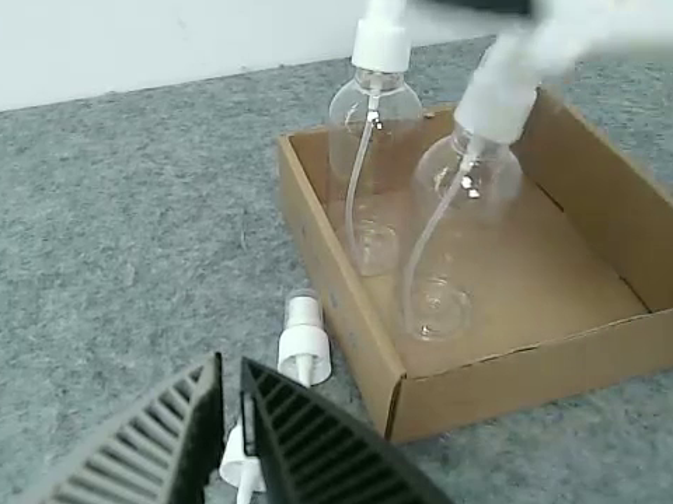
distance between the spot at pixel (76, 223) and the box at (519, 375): 29.9 centimetres
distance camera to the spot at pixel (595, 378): 30.9 centimetres
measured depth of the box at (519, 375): 28.4 centimetres
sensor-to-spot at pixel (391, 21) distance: 29.3 centimetres
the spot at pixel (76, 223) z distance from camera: 41.9 centimetres
